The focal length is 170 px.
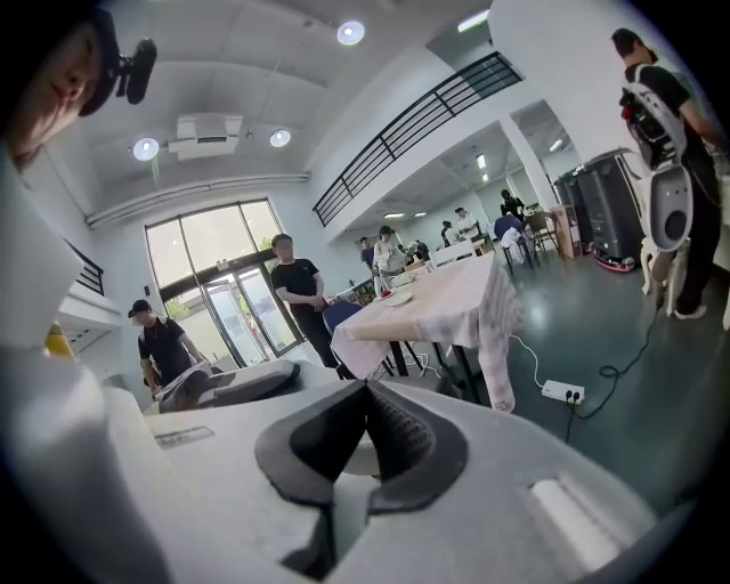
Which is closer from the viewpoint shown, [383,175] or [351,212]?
[383,175]

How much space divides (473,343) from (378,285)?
2.571 m

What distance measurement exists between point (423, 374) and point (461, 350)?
77.9 centimetres

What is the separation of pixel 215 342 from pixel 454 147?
6.187 metres

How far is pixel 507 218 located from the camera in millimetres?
2021

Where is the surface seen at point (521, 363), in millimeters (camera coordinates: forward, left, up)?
(828, -980, -450)

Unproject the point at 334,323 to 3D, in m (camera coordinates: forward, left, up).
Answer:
(1.300, 0.249, -0.238)

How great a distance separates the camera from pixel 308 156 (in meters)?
4.288

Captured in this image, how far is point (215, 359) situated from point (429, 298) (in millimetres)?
4272

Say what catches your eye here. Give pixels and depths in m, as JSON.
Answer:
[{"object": "plate", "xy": [399, 299], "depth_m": 0.777}]

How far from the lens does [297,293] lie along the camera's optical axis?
163.6 cm

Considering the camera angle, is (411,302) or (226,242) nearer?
(411,302)

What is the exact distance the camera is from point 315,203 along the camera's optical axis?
504.2cm

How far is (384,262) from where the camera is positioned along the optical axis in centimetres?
264.0

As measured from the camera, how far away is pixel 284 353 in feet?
12.824

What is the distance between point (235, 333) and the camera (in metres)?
3.319

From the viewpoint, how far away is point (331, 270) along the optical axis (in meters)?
4.973

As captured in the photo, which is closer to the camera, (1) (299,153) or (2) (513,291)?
(2) (513,291)
